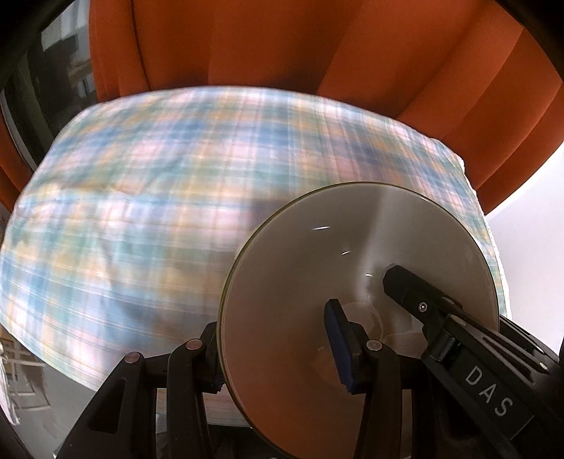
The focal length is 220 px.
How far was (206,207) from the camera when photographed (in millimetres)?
260

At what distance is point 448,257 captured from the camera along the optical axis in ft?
0.289

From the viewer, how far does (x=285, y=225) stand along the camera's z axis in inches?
3.72

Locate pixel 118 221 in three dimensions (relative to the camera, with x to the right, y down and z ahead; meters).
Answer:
(-0.213, -0.015, 0.225)

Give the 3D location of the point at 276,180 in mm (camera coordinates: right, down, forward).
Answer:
(-8, -69, 301)

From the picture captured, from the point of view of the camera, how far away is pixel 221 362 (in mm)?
66

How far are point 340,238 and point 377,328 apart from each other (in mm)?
67

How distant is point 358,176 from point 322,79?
27.3cm

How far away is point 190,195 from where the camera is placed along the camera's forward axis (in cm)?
26.4

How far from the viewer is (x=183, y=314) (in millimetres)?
193

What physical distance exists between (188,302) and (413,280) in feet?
0.661

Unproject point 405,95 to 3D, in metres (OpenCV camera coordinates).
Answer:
(0.315, -0.354, 0.417)

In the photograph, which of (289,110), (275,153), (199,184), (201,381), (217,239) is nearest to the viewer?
(201,381)

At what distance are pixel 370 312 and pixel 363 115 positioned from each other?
483 millimetres

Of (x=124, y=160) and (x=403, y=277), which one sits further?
(x=124, y=160)

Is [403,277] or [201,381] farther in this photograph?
[403,277]

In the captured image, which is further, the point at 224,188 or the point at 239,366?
the point at 224,188

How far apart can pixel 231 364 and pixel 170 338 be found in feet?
0.510

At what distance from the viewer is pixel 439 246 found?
91 millimetres

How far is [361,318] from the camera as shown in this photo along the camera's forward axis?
0.401 ft

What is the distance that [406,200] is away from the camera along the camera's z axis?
0.092 m

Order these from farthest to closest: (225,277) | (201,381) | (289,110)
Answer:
(289,110) > (225,277) > (201,381)

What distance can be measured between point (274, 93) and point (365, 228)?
1.441 ft
